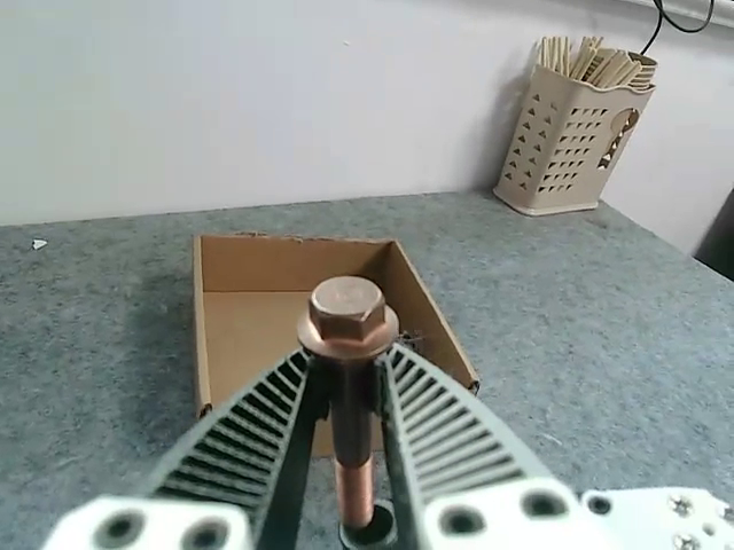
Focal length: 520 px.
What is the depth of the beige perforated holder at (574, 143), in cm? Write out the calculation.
Actual span ≈ 15.4 cm
Opposite edges: (549, 213), (591, 86)
Span in pixels = √((591 − 549)² + (213 − 86)²) = 134 px
Depth = focal length × actual span ÷ span in pixels = 520 × 15.4 ÷ 134 = 59.8 cm
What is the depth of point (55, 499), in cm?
24.1
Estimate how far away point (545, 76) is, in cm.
56.6
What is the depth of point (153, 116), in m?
0.410
